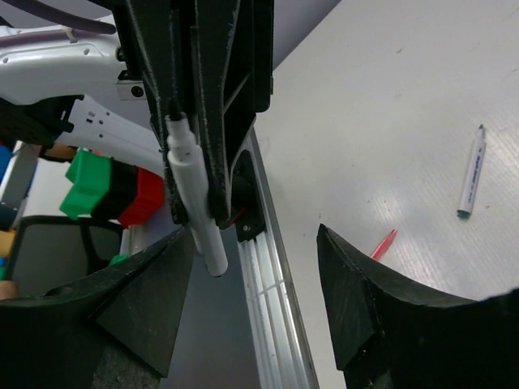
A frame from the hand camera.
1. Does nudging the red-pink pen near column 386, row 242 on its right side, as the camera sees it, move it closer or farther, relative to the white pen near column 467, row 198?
farther
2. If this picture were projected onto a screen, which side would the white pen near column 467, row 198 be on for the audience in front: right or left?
right
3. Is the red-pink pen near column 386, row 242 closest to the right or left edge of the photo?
right
